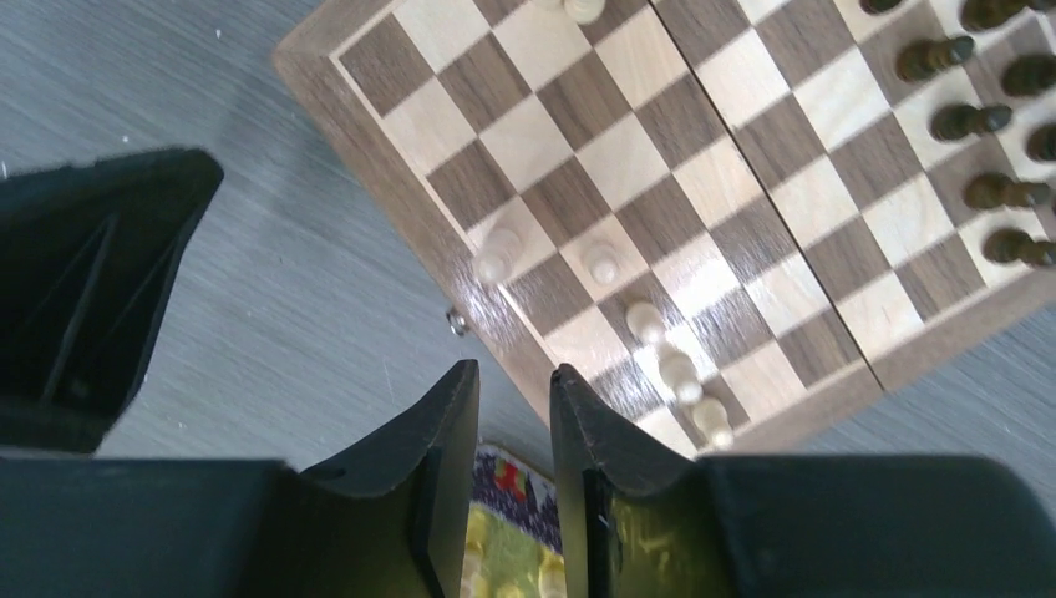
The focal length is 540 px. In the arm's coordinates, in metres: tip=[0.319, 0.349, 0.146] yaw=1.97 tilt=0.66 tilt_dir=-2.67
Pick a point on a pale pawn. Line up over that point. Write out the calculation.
Pale pawn: pixel (499, 248)
Spot straight below the gripper: (526, 296)
Offset right in the picture: about -0.011 m
Offset up in the picture: about 0.022 m
Picture right, in the arm's axes = (cos(yaw), sin(yaw)) = (cos(1.97), sin(1.97)) = (-0.389, 0.921)
Picture up, in the arm's axes = (-sin(yaw), cos(yaw)) = (-0.921, -0.389)
Move = offset right * picture right + offset up * picture up = -0.011 * (-0.389, 0.921) + 0.022 * (-0.921, -0.389) = (-0.016, -0.019) m
Goal = tip + move = (0.319, 0.349) + (-0.016, -0.019) = (0.303, 0.330) m
Length of the move = sqrt((-0.016)^2 + (-0.019)^2) = 0.025 m
Lined up already (within 0.02 m)? 0.025 >= 0.02, so no
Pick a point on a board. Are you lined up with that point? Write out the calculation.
Board: pixel (688, 131)
Spot straight below the gripper: (526, 296)
Offset right in the picture: about 0.069 m
Offset up in the picture: about 0.073 m
Picture right, in the arm's axes = (cos(yaw), sin(yaw)) = (cos(1.97), sin(1.97)) = (-0.389, 0.921)
Picture up, in the arm's axes = (-sin(yaw), cos(yaw)) = (-0.921, -0.389)
Move = offset right * picture right + offset up * picture up = 0.069 * (-0.389, 0.921) + 0.073 * (-0.921, -0.389) = (-0.094, 0.035) m
Goal = tip + move = (0.319, 0.349) + (-0.094, 0.035) = (0.225, 0.384) m
Length of the move = sqrt((-0.094)^2 + 0.035^2) = 0.100 m
Lined up (within 0.02 m)? 0.100 >= 0.02, so no
